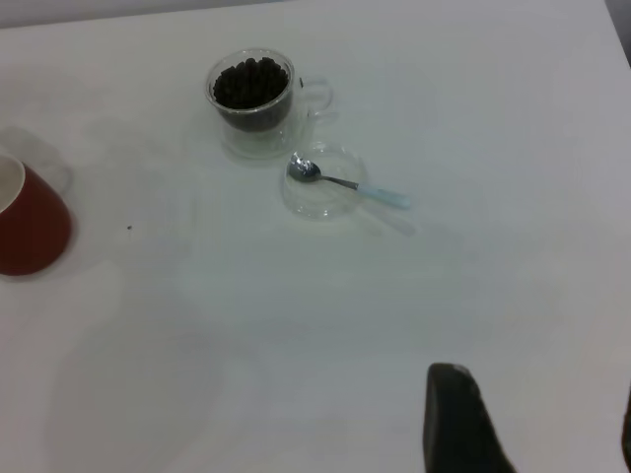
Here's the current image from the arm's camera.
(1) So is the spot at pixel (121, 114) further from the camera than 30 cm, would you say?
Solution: Yes.
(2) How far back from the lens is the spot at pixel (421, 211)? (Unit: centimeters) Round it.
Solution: 55 cm.
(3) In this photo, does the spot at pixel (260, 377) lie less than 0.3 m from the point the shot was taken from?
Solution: No.
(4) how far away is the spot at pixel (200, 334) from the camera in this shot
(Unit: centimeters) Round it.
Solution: 51 cm.
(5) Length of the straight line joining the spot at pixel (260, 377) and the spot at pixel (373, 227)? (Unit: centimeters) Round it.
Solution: 17 cm.
